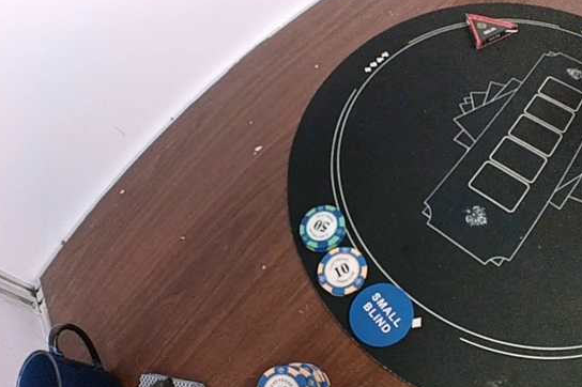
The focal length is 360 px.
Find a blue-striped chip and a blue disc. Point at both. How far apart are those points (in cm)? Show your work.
Blue-striped chip: pixel (341, 269), depth ≈ 28.4 cm
Blue disc: pixel (382, 311), depth ≈ 26.1 cm
Offset in the image plane ≈ 4.1 cm
Depth offset = 28.4 - 26.1 = 2.3 cm
Straight-line distance = √(offset in the image plane² + depth offset²) = √(4.1² + 2.3²) = 4.7 cm
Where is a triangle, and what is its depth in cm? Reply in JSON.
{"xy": [487, 29], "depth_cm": 36.4}
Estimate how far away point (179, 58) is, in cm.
45.3
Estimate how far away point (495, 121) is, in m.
0.31
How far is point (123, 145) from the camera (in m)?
0.47
